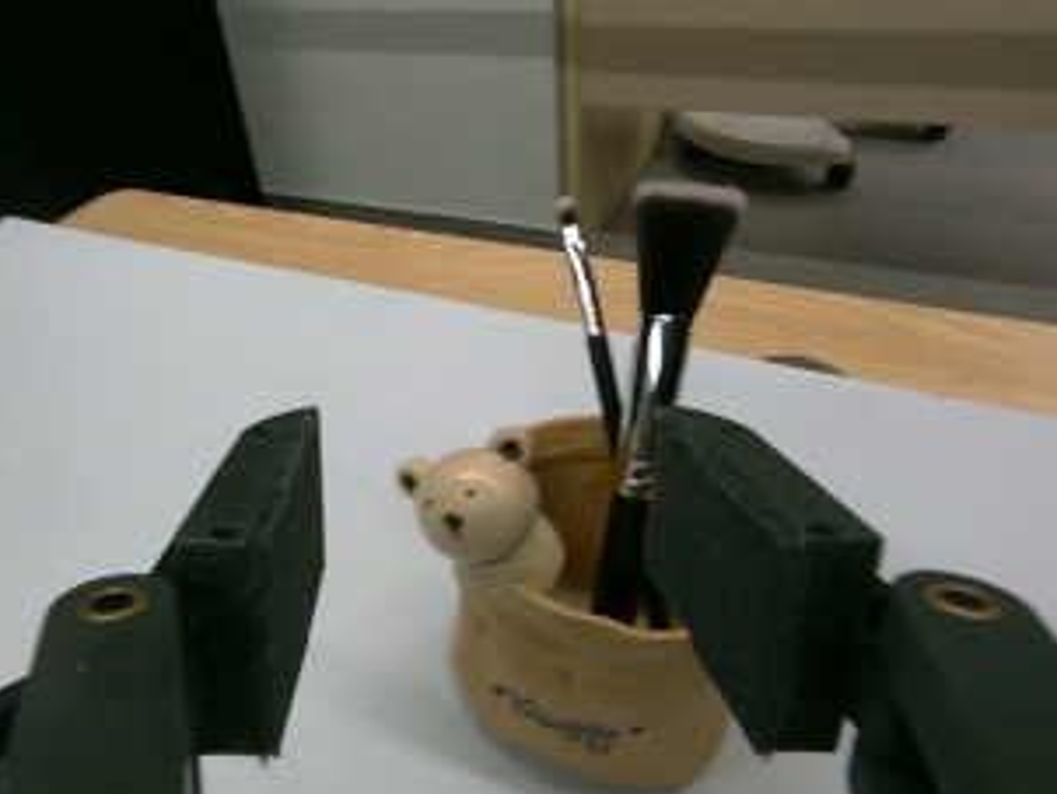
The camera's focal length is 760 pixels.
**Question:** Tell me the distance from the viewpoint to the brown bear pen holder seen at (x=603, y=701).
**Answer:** ~17.3 centimetres.

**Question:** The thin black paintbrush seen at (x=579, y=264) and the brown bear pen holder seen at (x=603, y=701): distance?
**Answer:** ~11.1 centimetres.

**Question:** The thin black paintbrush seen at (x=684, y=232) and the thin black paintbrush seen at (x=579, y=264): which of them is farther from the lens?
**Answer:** The thin black paintbrush seen at (x=579, y=264).

